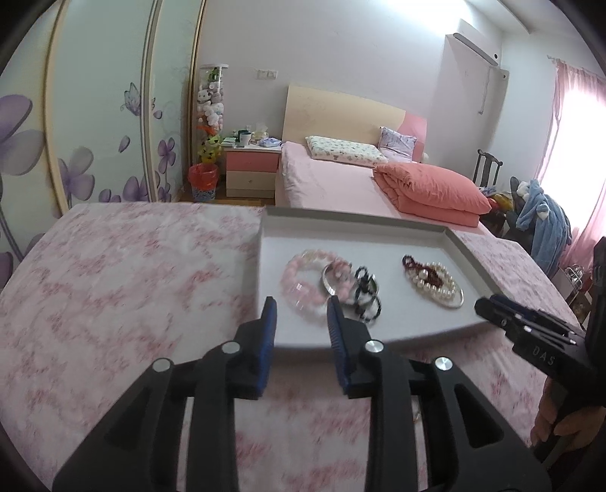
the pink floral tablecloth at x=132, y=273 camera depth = 8.7 inches.
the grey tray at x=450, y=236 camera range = 14.2 inches.
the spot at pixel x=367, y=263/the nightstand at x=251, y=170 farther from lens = The nightstand at x=251, y=170.
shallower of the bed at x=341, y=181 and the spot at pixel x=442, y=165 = The bed at x=341, y=181.
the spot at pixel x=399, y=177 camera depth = 49.1 inches.
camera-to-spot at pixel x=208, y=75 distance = 57.7 inches.
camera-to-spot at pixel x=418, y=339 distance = 7.0 inches.
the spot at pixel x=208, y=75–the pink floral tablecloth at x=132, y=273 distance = 80.0 inches.
